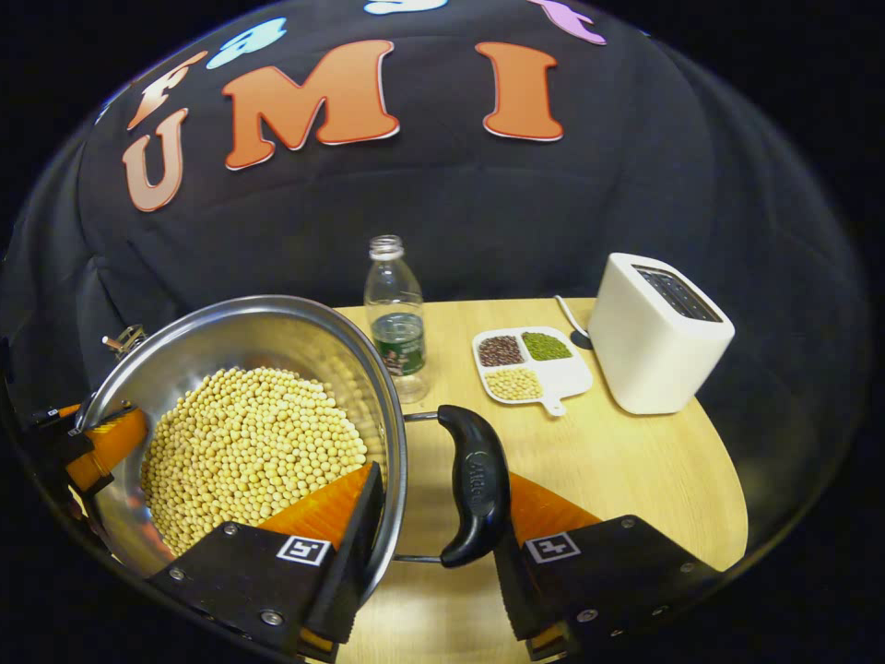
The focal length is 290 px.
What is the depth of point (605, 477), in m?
0.241
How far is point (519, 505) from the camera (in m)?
0.091
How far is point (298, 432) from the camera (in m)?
0.179
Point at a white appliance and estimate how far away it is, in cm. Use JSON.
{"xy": [662, 330], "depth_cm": 23.5}
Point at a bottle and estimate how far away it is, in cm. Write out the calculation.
Position in the image: (391, 284)
Opposite edges: (368, 320), (421, 317)
Size in the image = √((421 − 368)² + (320 − 317)²) = 53 px
Physical size ≈ 5.5 cm
Depth = focal length × physical size / size in the image = 290 × 5.5 / 53 = 30.1 cm
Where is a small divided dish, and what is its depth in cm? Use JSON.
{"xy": [563, 374], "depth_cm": 36.2}
